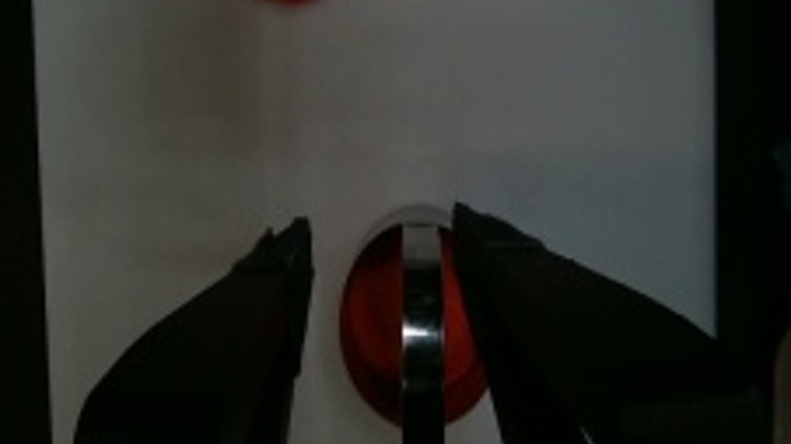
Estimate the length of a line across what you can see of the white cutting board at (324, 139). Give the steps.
True size ≈ 25.2 cm
Opposite edges: (43, 139), (712, 139)
Size in the image = 712 − 43 = 669 px
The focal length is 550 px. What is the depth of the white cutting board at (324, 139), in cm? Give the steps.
Distance = focal length × true size ÷ size in the image = 550 × 25.2 ÷ 669 = 20.7 cm
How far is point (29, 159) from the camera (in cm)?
21.4
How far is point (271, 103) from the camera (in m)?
0.206
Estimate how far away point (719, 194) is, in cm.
19.8
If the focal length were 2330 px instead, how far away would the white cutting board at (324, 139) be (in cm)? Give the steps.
Distance = focal length × true size ÷ size in the image = 2330 × 25.2 ÷ 669 = 87.8 cm
